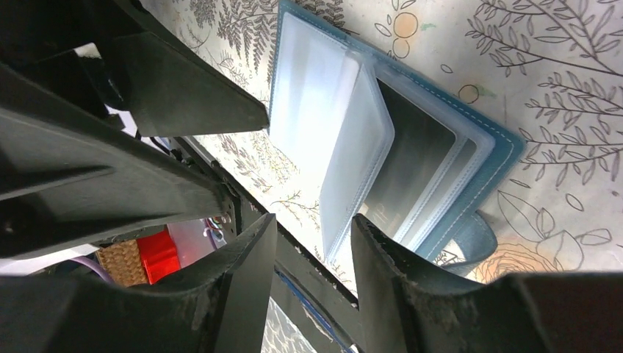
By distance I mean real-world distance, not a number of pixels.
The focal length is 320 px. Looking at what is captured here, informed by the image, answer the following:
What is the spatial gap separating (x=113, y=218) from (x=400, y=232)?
135mm

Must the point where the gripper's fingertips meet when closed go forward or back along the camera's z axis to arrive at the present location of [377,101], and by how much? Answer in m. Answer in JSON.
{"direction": "back", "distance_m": 0.019}

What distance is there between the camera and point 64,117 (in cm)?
9.1

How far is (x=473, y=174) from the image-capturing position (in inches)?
5.45

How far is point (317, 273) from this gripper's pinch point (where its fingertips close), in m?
0.153

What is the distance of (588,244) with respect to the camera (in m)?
0.119

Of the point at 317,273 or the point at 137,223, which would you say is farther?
the point at 317,273

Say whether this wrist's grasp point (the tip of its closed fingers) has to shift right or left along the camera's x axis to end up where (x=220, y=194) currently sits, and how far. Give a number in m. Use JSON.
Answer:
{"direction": "left", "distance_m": 0.031}

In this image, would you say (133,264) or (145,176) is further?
(133,264)

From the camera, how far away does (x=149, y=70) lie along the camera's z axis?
151 millimetres

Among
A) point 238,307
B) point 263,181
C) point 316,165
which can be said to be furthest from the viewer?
point 263,181

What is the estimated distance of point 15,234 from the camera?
109 mm

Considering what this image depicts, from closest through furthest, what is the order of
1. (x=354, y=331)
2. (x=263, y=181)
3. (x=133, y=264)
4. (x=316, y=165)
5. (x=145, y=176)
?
(x=145, y=176)
(x=316, y=165)
(x=354, y=331)
(x=263, y=181)
(x=133, y=264)

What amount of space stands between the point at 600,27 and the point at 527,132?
0.038m

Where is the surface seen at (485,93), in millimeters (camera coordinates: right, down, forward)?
(70, -35, 129)

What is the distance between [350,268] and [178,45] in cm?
18.8

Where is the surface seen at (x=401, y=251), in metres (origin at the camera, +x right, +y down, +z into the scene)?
(0.026, 0.021, 0.096)

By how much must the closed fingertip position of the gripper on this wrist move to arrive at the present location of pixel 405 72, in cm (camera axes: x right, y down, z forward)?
(4.5, -7.0, 0.3)

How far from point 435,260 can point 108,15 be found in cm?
19.9

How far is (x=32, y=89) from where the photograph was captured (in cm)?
8.9

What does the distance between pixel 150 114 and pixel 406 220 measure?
147 millimetres

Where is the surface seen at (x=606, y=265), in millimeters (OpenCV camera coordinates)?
(108, 32, 117)

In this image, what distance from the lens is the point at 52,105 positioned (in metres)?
0.091

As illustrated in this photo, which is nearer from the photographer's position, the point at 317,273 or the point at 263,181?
the point at 317,273

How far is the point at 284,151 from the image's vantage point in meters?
0.259

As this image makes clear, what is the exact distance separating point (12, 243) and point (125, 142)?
0.189ft

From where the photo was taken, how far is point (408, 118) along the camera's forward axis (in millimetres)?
150
